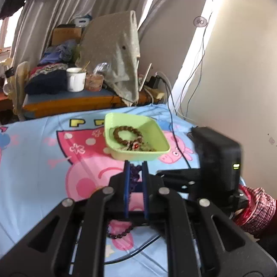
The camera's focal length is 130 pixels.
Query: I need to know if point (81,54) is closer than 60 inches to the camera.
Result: Yes.
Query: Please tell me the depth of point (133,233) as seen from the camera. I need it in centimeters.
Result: 19.8 centimeters.
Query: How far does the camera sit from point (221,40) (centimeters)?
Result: 44.7 centimeters.
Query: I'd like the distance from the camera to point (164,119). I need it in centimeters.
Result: 58.0 centimeters.
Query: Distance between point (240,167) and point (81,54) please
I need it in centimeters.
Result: 95.5 centimeters.
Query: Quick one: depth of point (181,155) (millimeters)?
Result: 415 millimeters.
